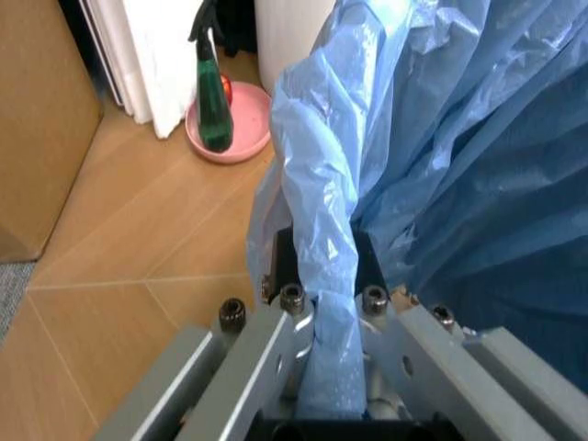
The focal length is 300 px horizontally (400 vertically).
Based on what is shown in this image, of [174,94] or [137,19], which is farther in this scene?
[174,94]

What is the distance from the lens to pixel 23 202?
0.492 meters

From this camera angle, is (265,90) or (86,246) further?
(265,90)

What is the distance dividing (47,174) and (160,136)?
21.4cm

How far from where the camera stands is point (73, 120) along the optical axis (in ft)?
2.010

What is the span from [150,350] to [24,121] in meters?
0.358

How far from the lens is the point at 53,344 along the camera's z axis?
1.517ft

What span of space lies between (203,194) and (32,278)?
12.13 inches

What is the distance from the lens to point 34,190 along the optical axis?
51.3cm

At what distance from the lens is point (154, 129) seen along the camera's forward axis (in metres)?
0.663

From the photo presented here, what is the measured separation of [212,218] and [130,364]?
0.766 ft

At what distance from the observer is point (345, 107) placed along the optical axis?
112mm

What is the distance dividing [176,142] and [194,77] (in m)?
0.119

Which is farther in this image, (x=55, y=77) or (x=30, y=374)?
(x=55, y=77)

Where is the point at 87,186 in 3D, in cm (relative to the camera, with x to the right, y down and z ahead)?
(-42.4, -5.5, 61.2)

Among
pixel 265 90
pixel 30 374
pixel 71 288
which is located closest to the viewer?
pixel 30 374

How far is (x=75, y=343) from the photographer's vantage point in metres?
0.463

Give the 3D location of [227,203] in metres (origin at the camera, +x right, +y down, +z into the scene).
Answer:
(-0.132, -0.029, 0.604)

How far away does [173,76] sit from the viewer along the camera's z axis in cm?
64.1

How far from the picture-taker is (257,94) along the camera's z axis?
0.738m

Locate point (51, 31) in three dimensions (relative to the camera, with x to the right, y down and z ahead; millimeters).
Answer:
(-449, -267, 553)

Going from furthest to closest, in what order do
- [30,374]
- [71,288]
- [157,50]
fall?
[157,50] → [71,288] → [30,374]

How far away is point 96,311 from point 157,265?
0.106 meters
